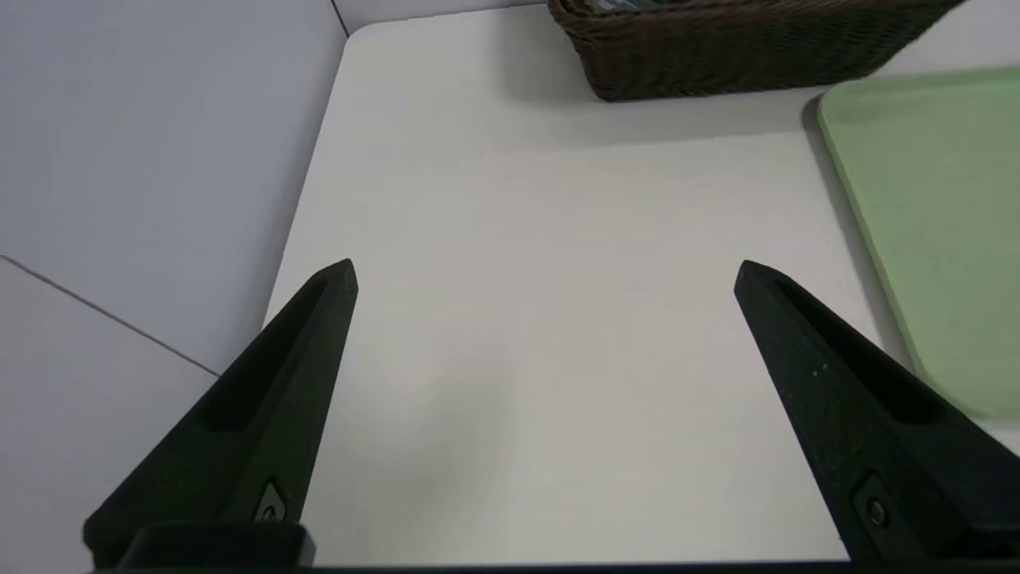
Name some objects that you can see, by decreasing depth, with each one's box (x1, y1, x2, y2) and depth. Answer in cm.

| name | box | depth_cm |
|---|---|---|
| brown wicker basket | [547, 0, 963, 101] | 37.6 |
| green tray | [818, 68, 1020, 417] | 35.6 |

